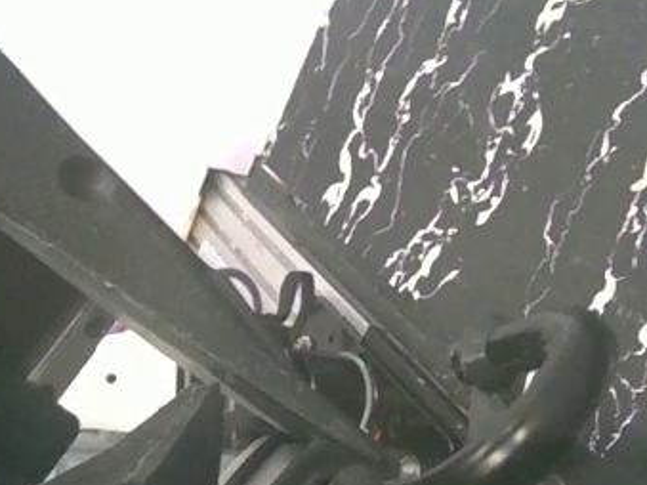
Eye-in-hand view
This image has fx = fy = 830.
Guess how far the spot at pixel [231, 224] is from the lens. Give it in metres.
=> 0.776 metres.
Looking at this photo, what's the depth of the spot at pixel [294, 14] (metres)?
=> 0.748 metres.
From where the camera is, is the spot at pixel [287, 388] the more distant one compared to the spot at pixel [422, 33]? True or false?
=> False.
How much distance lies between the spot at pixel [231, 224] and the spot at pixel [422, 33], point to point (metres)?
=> 0.271 metres.
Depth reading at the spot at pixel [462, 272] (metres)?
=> 0.521 metres.
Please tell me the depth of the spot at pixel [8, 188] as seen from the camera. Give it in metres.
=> 0.144 metres.
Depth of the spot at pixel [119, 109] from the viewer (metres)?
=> 0.740 metres.
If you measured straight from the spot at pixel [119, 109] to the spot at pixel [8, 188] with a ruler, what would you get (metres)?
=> 0.619 metres.
